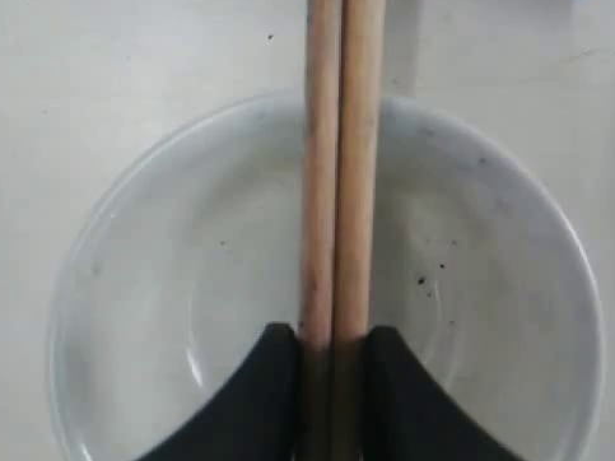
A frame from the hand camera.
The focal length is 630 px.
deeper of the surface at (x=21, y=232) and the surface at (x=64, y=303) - the surface at (x=21, y=232)
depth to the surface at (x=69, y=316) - 145 mm
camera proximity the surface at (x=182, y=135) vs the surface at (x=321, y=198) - the surface at (x=321, y=198)
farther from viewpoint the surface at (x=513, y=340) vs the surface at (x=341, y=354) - the surface at (x=513, y=340)
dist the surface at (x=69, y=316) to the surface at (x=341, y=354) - 69 mm
